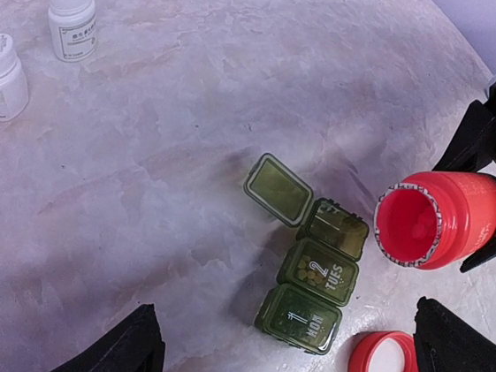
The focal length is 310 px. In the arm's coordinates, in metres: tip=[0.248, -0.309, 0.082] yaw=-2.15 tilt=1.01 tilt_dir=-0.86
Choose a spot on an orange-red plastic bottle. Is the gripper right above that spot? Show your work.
Orange-red plastic bottle: at (435, 216)
Spot straight below the gripper: (231, 322)
Gap right in the image ≈ 0.078 m
Gap up in the image ≈ 0.044 m
Image right, in the arm's axes = (cos(yaw), sin(yaw)) = (cos(-2.15), sin(-2.15)) = (-0.547, -0.837)
Image up, in the arm's axes = (-sin(yaw), cos(yaw)) = (0.837, -0.547)
Move = gap right · image right + gap up · image up = 0.078 · (-0.547, -0.837) + 0.044 · (0.837, -0.547) = (-0.006, -0.089) m
New position = tip + move = (0.248, -0.309) + (-0.006, -0.089) = (0.242, -0.398) m
Distance to move = √((-0.006)² + (-0.089)²) = 0.089 m
Lined up (within 0.02 m)? 0.089 ≥ 0.02, so no
